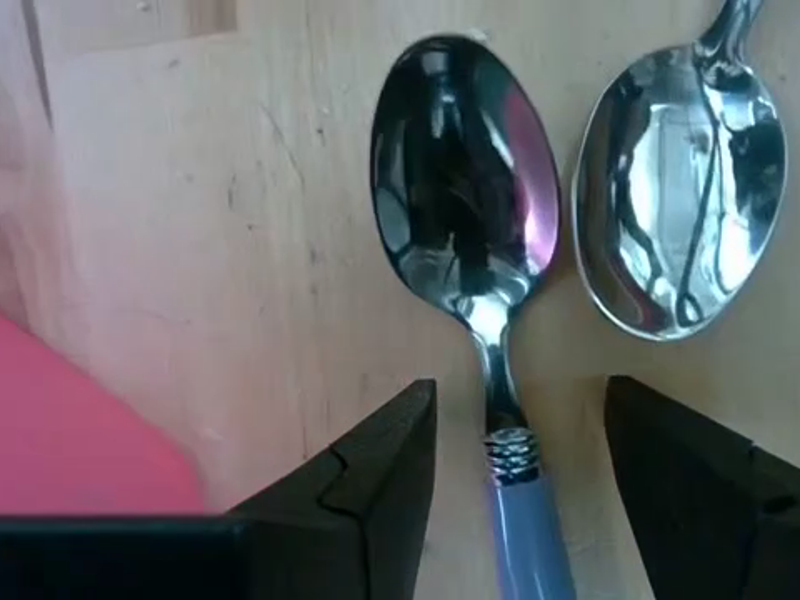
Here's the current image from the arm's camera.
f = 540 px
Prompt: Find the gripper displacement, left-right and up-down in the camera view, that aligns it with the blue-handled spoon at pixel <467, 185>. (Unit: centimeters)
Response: 1.1 centimetres left; 4.3 centimetres up

